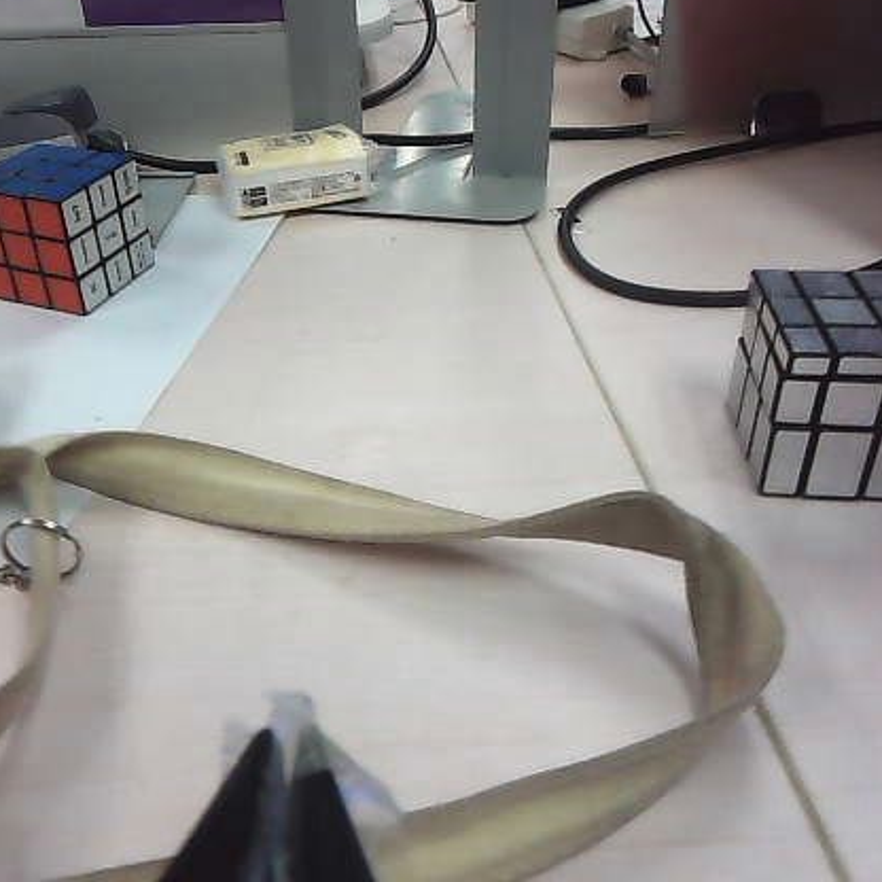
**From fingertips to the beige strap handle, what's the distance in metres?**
approximately 0.146 m

